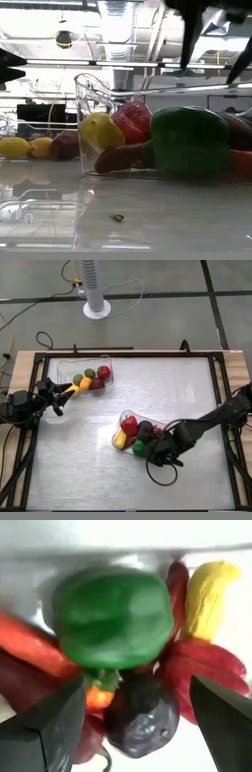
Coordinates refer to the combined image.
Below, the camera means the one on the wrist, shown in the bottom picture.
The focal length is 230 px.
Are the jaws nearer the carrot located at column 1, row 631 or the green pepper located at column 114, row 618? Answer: The green pepper.
